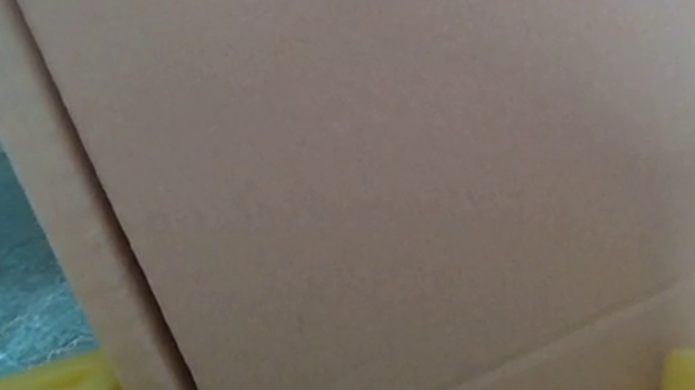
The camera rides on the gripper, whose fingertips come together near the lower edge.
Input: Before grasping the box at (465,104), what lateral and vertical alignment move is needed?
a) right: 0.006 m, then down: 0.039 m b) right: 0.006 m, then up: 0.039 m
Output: b
